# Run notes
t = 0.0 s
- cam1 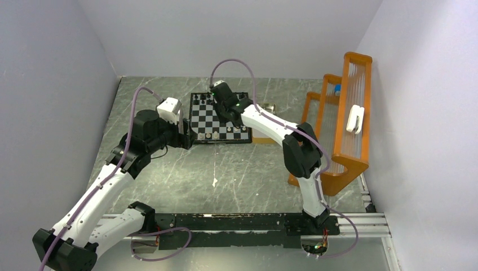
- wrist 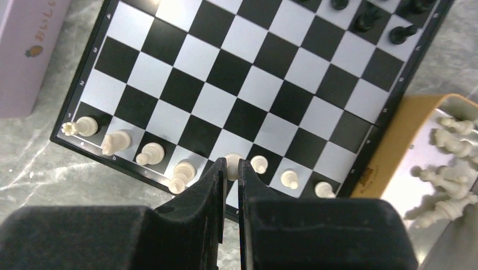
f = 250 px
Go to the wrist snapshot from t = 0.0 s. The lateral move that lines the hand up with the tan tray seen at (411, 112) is 16 centimeters right.
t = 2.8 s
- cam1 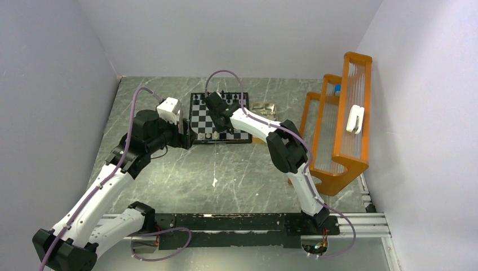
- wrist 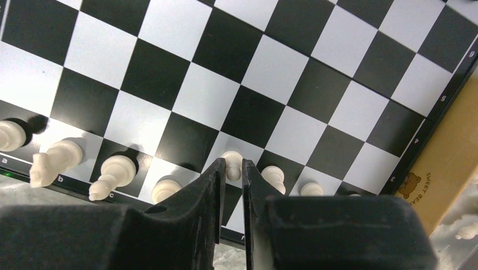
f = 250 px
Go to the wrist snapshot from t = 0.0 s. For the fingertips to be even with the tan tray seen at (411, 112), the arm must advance 7 centimeters.
